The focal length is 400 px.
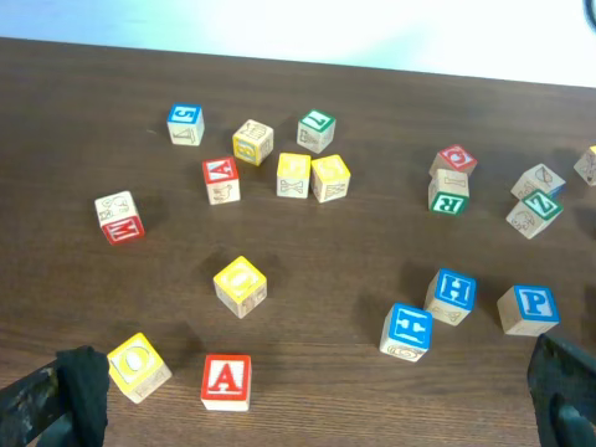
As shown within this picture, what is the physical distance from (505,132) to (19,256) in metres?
0.535

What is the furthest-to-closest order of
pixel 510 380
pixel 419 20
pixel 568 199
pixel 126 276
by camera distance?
pixel 419 20, pixel 568 199, pixel 126 276, pixel 510 380

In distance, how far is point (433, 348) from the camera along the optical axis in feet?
1.052

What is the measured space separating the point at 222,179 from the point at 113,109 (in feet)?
0.660

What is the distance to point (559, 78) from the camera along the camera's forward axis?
0.549 metres

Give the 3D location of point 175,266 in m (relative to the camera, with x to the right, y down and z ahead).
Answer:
(-0.107, 0.037, 0.355)

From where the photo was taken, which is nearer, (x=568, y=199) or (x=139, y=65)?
(x=568, y=199)

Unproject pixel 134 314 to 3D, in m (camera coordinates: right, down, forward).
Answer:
(-0.132, 0.074, 0.327)

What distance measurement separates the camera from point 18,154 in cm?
42.8

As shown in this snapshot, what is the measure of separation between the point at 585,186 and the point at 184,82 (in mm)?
490

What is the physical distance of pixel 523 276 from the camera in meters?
0.364

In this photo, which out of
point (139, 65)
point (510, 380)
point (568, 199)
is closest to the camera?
point (510, 380)

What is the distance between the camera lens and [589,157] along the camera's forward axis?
433 mm

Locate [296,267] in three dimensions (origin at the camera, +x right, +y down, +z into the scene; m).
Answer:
(-0.002, 0.039, 0.360)

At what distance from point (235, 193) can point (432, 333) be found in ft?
0.720

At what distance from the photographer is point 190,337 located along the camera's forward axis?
1.042ft

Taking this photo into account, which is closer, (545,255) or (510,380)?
(510,380)

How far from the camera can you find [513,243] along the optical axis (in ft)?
1.268

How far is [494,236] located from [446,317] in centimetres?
11.5

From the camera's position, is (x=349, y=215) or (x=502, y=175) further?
(x=502, y=175)

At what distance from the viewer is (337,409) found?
11.44 inches

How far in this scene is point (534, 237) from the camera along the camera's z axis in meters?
0.392

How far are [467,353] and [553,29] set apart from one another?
431mm
